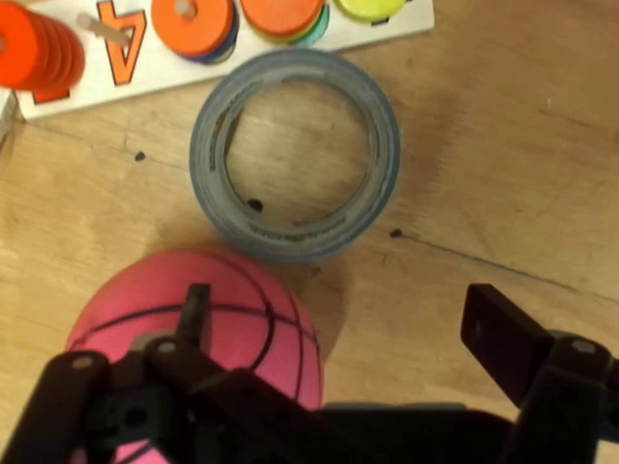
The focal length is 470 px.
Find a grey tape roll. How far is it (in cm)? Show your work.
Pixel: (304, 242)
Edges: (218, 230), (370, 78)
Size in the image = √((370 - 218)² + (230 - 78)²) = 215 px
True size ≈ 9.0 cm
Distance from the camera = focal length × true size / size in the image = 470 × 9.0 / 215 = 19.7 cm
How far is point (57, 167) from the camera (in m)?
0.272
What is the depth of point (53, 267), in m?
0.288
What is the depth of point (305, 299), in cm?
26.8
